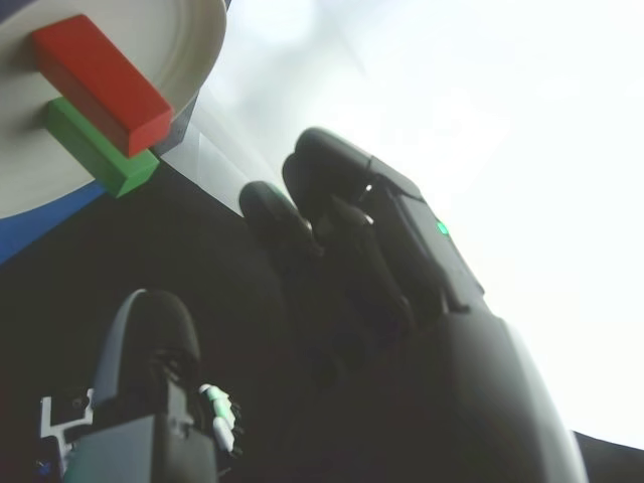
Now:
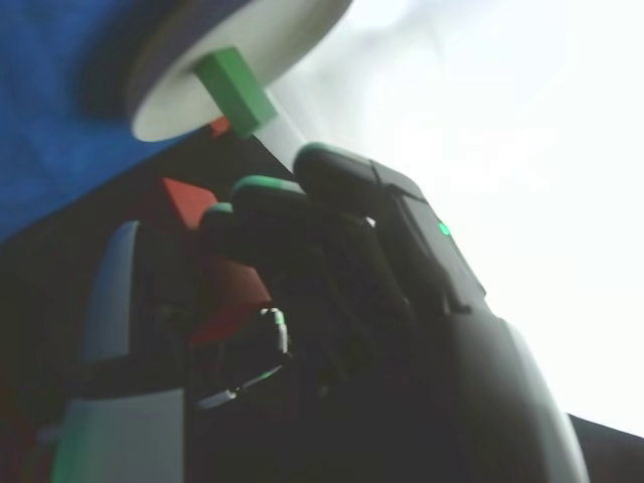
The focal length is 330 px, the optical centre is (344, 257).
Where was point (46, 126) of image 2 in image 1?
out of view
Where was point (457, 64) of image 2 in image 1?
[385, 71]
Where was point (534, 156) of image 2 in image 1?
[496, 165]
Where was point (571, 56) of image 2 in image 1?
[516, 41]
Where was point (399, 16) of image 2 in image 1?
[308, 24]
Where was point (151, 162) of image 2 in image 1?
[60, 228]
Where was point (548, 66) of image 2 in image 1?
[492, 57]
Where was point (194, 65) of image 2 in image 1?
[34, 118]
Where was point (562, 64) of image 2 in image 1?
[508, 52]
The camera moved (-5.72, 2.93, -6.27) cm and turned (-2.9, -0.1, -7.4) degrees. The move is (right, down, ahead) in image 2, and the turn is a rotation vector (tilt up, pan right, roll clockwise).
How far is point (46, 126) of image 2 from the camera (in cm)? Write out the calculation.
In image 1: out of view, so can't triangulate
Depth by eye ≈ 19.1 cm
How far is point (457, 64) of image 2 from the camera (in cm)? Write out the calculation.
In image 1: (385, 71)
Lens distortion: small
Without the rotation = (385, 71) rotated by (2.9, 0.1, 7.4) degrees = (412, 55)
Disparity in x = 412 - 457 = -45 px
Pixels from centre = 412 - 344 = 68 px
Depth = (focal length * move right - pixels from centre * move ahead) / disparity = (330 * (-5.72) - 68 * (-6.27)) / (-45) = (-1887.6 - (-426.36)) / (-45) = -1461.24 / (-45) = 32.5 cm
